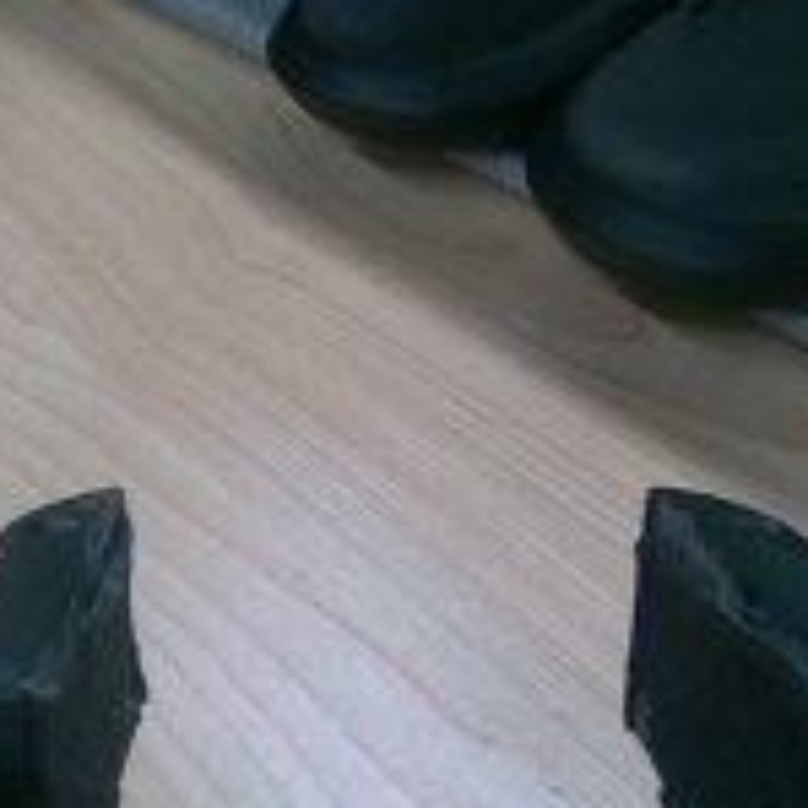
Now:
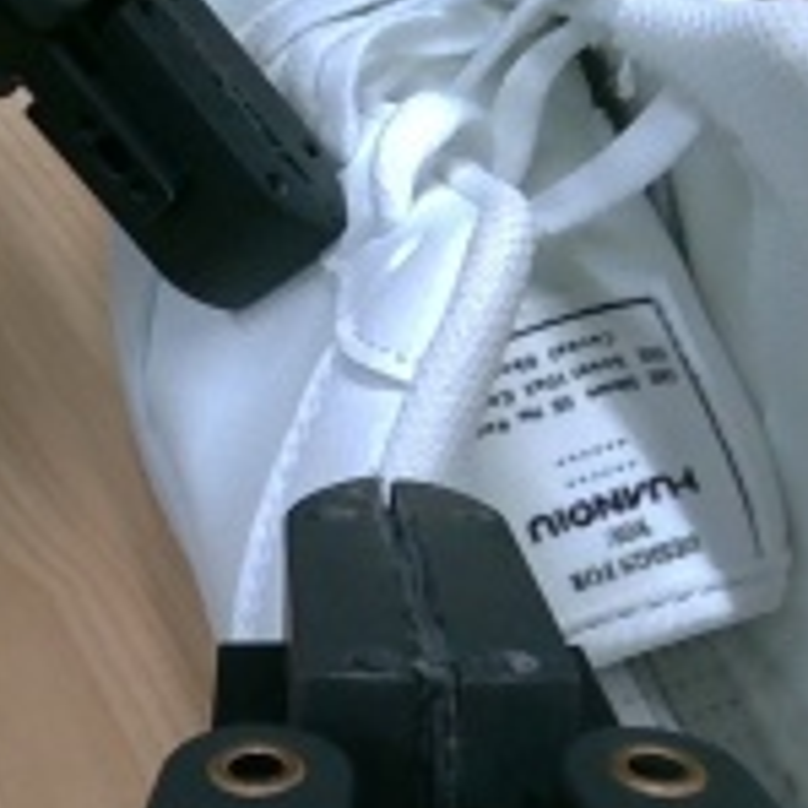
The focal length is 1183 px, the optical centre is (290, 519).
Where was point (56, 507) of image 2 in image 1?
out of view
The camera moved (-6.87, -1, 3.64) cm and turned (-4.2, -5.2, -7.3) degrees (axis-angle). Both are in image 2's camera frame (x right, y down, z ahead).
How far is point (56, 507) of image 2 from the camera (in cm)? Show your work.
In image 1: out of view, so can't triangulate
Depth by eye ≈ 22.8 cm
